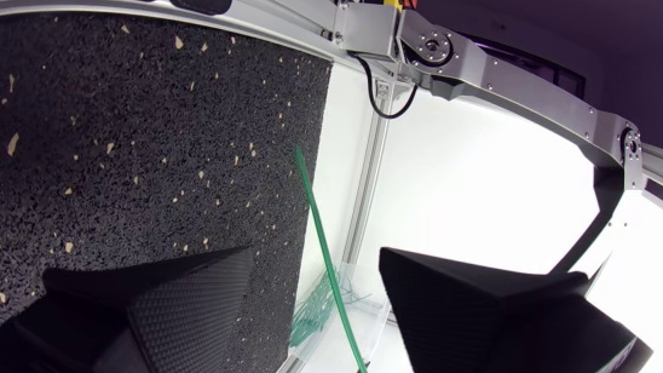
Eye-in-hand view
Is the gap between the camera and point x=312, y=282 smaller than 30 cm? Reply YES or NO. Answer: NO
How far away does point x=168, y=160 sit from the point where this was shot (cm)? Digits only. Answer: 14.7
Looking at this photo, would you say point x=358, y=339 is nearer to the camera than point x=350, y=16? Reply YES or NO. Answer: NO
So how much further back is point x=392, y=368 than point x=543, y=178, then (cm)? Digits only. Answer: 9.0
Give the depth of point x=453, y=33 relative to the camera. Answer in cm. Digits only. Answer: 22.1
